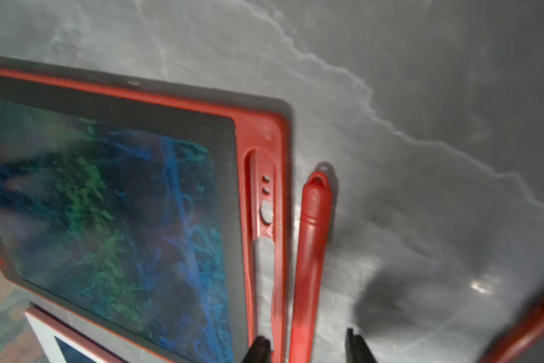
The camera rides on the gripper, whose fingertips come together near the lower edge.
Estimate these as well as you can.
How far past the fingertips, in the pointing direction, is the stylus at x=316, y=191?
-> 8 millimetres
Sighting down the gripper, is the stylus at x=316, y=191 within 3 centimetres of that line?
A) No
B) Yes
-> A
